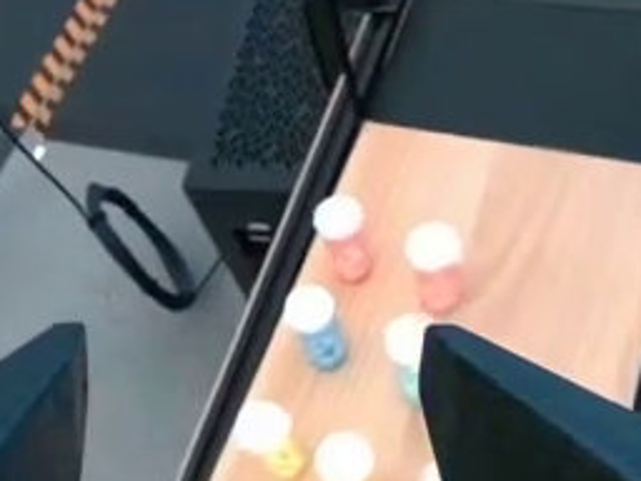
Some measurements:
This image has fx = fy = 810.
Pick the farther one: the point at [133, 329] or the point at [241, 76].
The point at [133, 329]
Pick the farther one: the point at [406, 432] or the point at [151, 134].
The point at [151, 134]
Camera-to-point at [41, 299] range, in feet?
5.4ft
